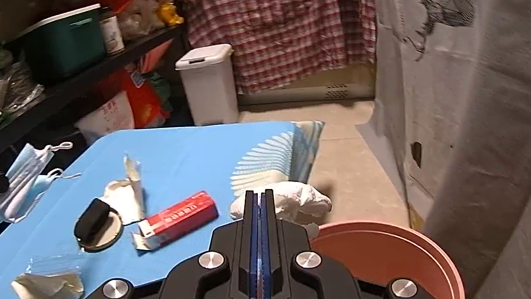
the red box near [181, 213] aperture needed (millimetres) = 42
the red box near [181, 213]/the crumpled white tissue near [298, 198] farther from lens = red box
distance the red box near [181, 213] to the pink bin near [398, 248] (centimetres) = 30
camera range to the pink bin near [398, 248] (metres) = 0.37
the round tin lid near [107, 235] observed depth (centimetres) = 38
